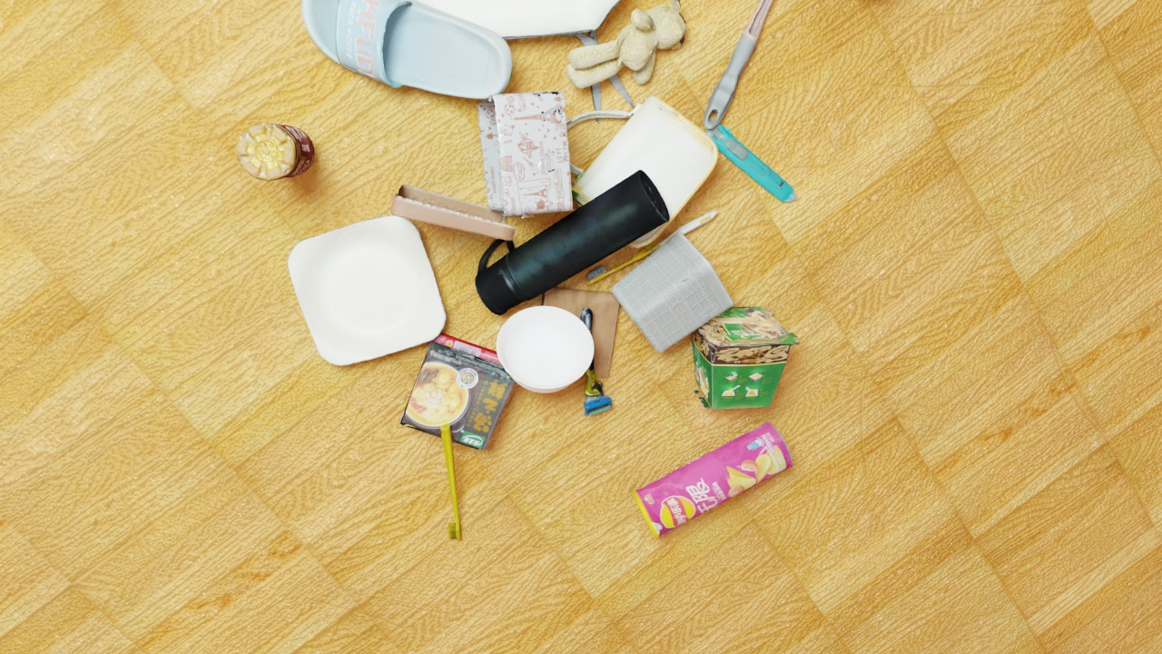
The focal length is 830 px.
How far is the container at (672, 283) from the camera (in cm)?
104.1
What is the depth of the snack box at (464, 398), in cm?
105.0
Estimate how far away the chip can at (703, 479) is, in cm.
112.3
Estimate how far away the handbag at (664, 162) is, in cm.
102.7
